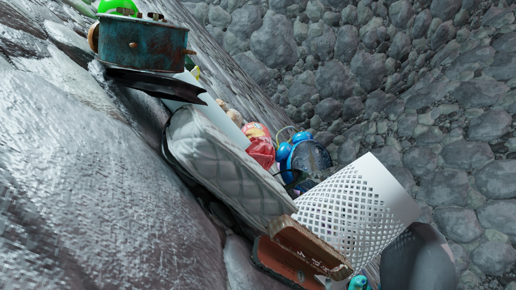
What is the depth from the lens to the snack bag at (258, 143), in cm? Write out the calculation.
Edges: (253, 121), (266, 170)
Real size across the line of sight ≈ 10.6 cm
Size in pixels = √((266 - 253)² + (170 - 121)²) = 51 px
Focal length ≈ 370 px
Depth = focal length × real size / size in pixels = 370 × 10.6 / 51 = 76.9 cm
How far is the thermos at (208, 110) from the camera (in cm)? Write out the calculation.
Edges: (176, 73), (243, 149)
Real size across the line of sight ≈ 16.4 cm
Size in pixels = √((243 - 176)² + (149 - 73)²) = 101 px
Depth = focal length × real size / size in pixels = 370 × 16.4 / 101 = 60.1 cm
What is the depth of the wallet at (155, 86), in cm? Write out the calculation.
Edges: (102, 73), (206, 92)
Real size across the line of sight ≈ 13.9 cm
Size in pixels = √((206 - 102)² + (92 - 73)²) = 106 px
Depth = focal length × real size / size in pixels = 370 × 13.9 / 106 = 48.5 cm
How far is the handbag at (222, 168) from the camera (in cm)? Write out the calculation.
Edges: (176, 110), (293, 213)
Real size across the line of sight ≈ 21.1 cm
Size in pixels = √((293 - 176)² + (213 - 110)²) = 156 px
Depth = focal length × real size / size in pixels = 370 × 21.1 / 156 = 50.0 cm
